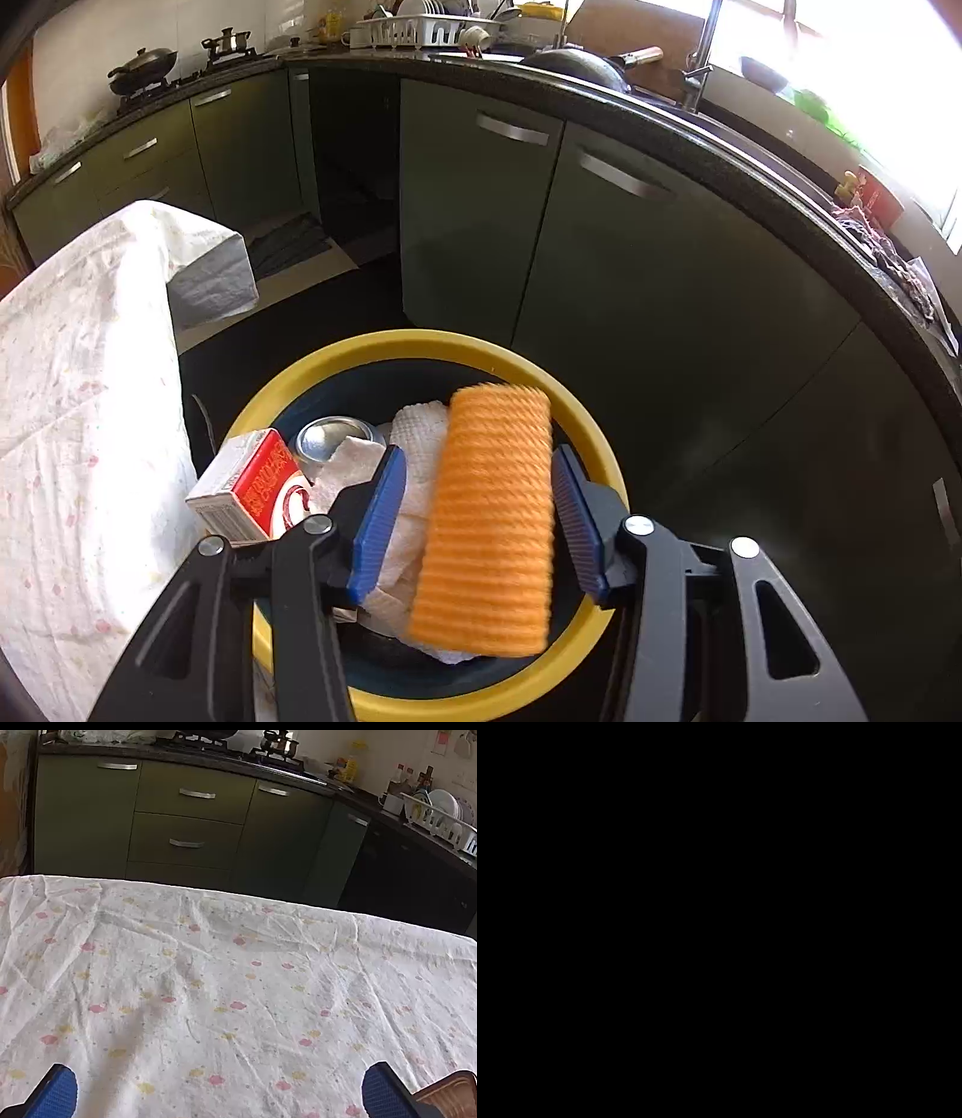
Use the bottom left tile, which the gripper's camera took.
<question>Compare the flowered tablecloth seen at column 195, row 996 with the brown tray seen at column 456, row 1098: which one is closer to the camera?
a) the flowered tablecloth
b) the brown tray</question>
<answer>b</answer>
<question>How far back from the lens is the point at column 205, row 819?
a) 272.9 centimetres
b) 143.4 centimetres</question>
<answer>b</answer>
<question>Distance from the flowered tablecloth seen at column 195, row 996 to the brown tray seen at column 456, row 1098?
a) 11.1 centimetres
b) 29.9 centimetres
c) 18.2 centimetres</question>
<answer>c</answer>
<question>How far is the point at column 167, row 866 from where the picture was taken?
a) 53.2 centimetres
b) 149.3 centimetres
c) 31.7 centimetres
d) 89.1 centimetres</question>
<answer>b</answer>
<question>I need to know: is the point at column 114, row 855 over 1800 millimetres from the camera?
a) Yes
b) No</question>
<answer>b</answer>
